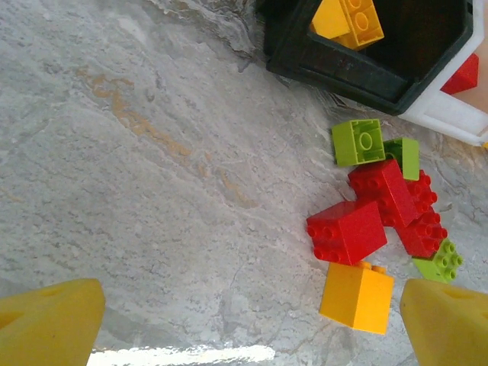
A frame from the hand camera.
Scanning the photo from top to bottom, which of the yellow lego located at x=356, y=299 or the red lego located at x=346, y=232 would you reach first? the red lego
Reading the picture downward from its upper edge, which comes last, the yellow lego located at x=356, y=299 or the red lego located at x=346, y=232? the yellow lego
